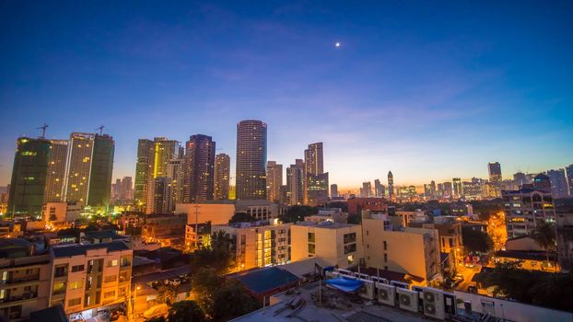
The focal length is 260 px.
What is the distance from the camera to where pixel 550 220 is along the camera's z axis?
208 ft

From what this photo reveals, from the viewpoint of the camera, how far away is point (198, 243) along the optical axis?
69938 mm

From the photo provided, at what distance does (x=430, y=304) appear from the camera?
45.5 feet

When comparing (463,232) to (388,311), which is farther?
(463,232)

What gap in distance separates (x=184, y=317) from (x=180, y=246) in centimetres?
6307

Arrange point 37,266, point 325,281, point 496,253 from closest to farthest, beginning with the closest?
point 325,281, point 37,266, point 496,253

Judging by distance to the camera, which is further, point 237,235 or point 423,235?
point 237,235

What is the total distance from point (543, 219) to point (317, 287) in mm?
77294

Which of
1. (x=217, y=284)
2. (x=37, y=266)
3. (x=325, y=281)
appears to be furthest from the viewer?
(x=37, y=266)

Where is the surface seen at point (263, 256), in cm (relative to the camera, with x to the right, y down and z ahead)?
(-474, 2003, 5416)

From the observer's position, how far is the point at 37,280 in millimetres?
31172

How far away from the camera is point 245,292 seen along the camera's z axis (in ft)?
85.9

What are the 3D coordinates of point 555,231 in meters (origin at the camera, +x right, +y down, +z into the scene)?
(42.71, 11.21, 41.00)

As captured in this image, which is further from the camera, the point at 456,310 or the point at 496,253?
the point at 496,253

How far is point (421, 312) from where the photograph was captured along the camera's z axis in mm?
14344

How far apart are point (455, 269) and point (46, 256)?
6374 centimetres

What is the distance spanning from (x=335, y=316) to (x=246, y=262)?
42.1m

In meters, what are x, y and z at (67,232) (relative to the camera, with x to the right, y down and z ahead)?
(-57.40, 18.73, 67.62)

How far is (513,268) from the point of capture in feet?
81.4

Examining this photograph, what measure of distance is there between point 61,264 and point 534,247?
259ft

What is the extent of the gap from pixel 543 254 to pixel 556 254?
278 centimetres

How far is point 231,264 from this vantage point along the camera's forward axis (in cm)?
4338

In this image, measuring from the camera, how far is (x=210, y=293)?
81.4 feet
